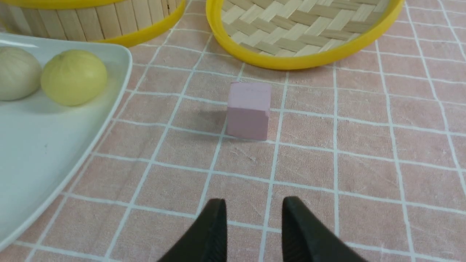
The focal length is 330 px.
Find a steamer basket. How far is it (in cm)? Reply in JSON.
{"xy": [288, 35], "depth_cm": 37.3}
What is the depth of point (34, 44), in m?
0.346
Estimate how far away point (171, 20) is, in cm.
40.1
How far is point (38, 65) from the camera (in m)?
0.309
